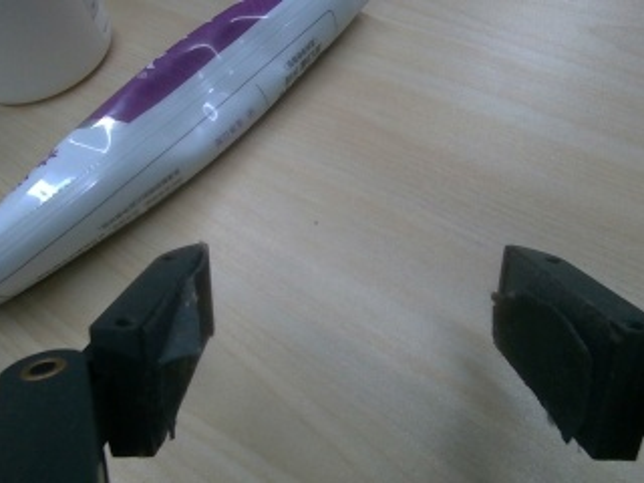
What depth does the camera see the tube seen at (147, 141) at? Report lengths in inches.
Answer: around 5.3 in
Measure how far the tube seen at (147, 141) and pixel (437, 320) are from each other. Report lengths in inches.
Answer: around 4.0 in
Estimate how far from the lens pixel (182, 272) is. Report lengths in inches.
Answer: around 3.1 in
